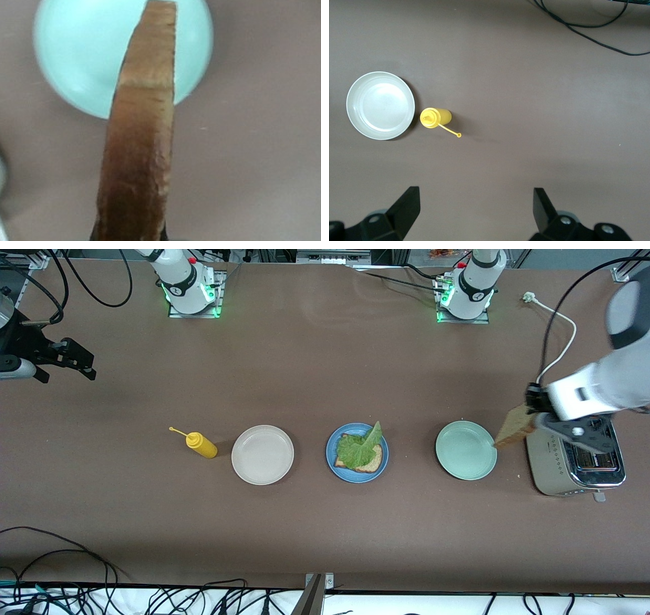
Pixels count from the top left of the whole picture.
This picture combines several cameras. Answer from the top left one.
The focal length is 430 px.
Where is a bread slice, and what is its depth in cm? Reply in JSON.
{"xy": [140, 134], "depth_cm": 11.5}
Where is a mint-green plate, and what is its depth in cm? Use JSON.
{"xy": [79, 28], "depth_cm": 50.2}
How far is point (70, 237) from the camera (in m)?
0.589
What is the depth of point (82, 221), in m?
0.584
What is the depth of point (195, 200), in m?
0.587
